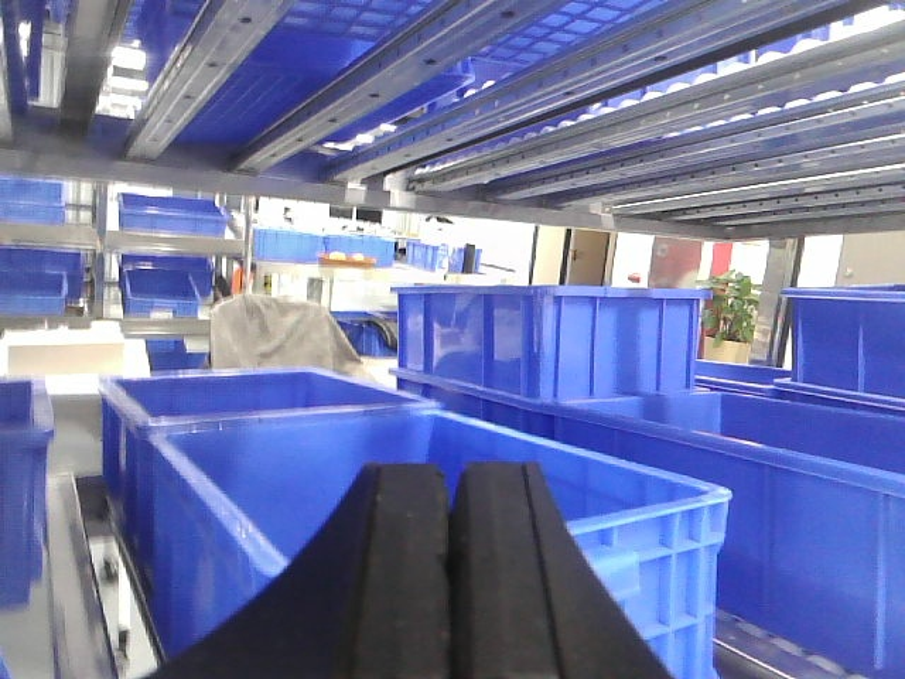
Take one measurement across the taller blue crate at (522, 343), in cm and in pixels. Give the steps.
Actual size ≈ 47.4 cm
Edge pixels: (400, 343), (696, 343)
Size in pixels = 696 - 400 = 296 px
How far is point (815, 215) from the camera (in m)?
1.415
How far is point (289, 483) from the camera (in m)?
0.699
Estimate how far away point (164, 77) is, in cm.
65.7
